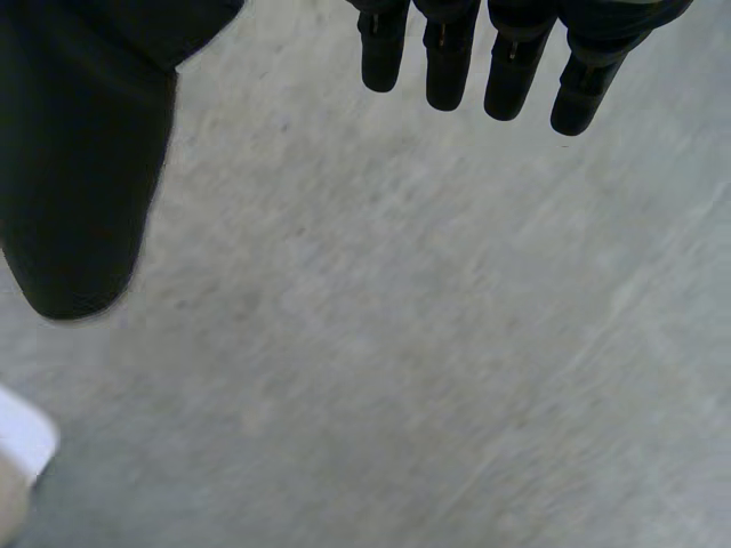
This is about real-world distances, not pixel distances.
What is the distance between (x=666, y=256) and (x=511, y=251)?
1.030ft

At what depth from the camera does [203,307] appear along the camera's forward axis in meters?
0.585

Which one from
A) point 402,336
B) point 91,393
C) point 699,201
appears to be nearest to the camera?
point 91,393

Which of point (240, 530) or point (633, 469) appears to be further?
point (633, 469)

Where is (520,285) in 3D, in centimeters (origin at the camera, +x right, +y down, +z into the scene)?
(25.0, 2.5, 70.9)

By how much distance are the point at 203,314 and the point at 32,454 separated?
0.239 metres

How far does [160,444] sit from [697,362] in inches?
36.55

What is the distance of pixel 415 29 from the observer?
608 millimetres

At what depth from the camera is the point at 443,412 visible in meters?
0.705

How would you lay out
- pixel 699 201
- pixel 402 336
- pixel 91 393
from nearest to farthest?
pixel 91 393
pixel 402 336
pixel 699 201

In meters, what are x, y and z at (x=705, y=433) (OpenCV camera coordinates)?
(0.669, 0.318, 0.868)

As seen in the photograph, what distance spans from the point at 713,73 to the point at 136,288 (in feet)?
3.161

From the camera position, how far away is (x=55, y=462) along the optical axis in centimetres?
56.3

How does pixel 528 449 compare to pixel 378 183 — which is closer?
pixel 378 183

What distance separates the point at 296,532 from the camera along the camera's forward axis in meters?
0.668

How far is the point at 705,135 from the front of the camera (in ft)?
2.518

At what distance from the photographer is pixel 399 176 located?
630 millimetres

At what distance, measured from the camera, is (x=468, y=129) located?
64.9 cm

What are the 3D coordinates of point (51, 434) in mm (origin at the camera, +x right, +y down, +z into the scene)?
(-384, 203, 552)

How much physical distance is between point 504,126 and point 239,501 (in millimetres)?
666

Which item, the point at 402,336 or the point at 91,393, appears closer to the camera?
the point at 91,393

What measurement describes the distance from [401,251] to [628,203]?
40.8 centimetres

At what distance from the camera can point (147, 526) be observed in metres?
0.607
